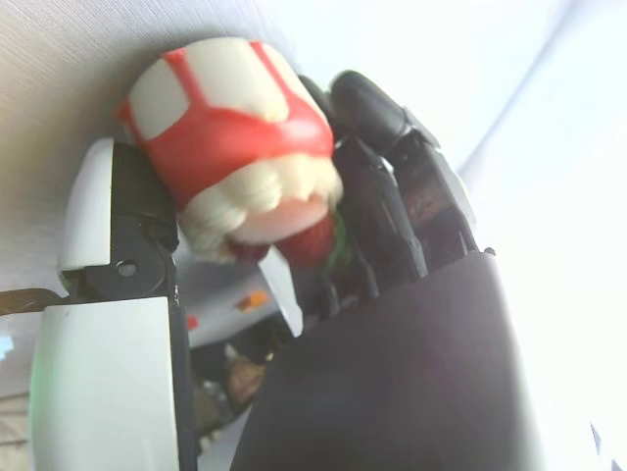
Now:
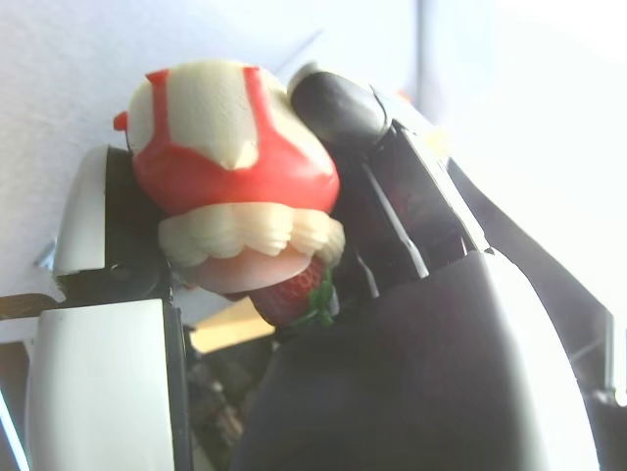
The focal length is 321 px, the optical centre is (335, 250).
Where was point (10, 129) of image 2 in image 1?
out of view
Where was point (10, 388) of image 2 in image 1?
out of view
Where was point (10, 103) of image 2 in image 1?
out of view
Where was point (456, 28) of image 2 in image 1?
[541, 154]
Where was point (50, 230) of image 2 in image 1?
[3, 331]
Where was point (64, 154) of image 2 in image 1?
[44, 271]
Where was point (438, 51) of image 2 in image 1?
[508, 162]
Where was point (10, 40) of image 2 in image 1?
out of view
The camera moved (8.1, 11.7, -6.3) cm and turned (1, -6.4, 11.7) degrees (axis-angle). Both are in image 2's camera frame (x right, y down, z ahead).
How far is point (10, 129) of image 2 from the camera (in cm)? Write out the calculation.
Same point in image 1: out of view, so can't triangulate
Depth ≈ 20.8 cm
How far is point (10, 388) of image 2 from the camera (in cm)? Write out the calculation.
Same point in image 1: out of view, so can't triangulate
Depth ≈ 52.7 cm
